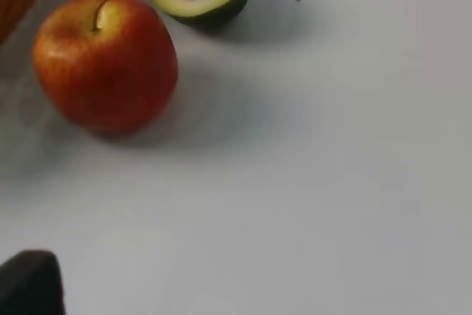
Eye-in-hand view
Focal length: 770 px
In this image, is the red apple less than 80 centimeters from the tips of the fingers?
a: Yes
b: No
=> a: Yes
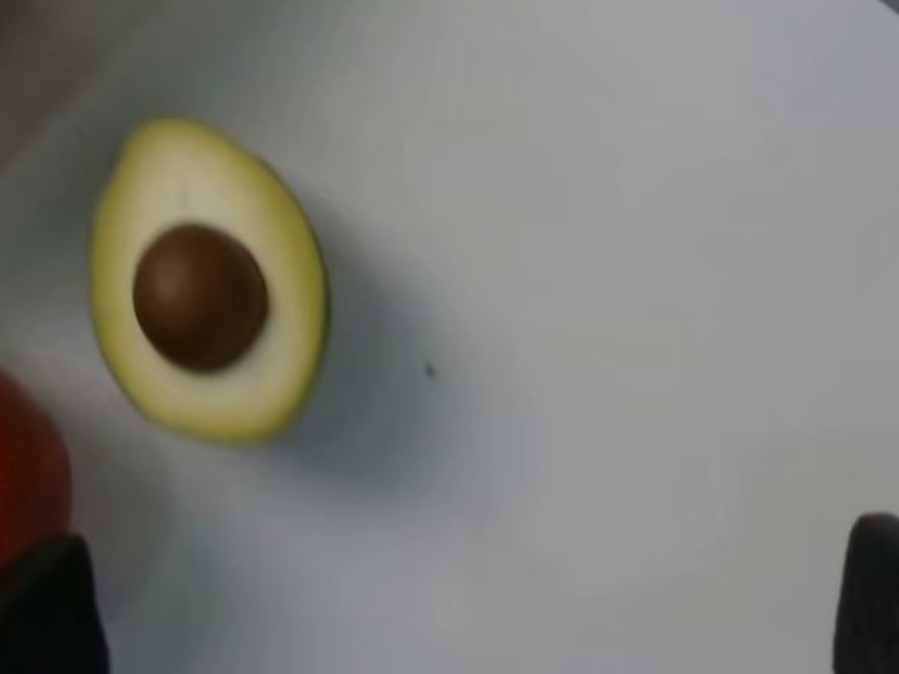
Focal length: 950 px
In this image, is the red apple near (7, 460) less than 8.1 centimeters from the tips of the fingers?
a: Yes
b: No
=> b: No
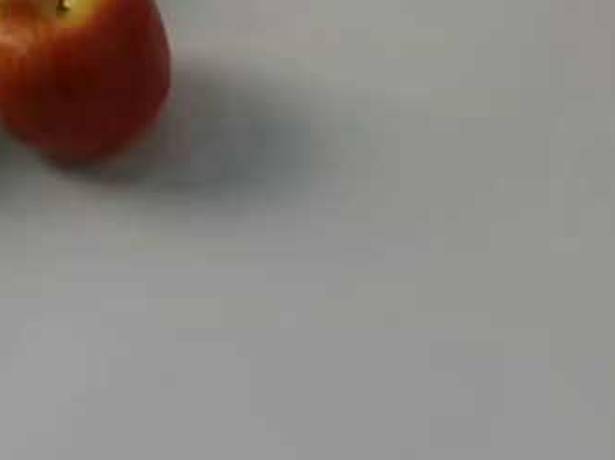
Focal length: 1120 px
In this image, is the red apple less than 50 centimeters from the tips of the fingers?
a: No
b: Yes
=> b: Yes
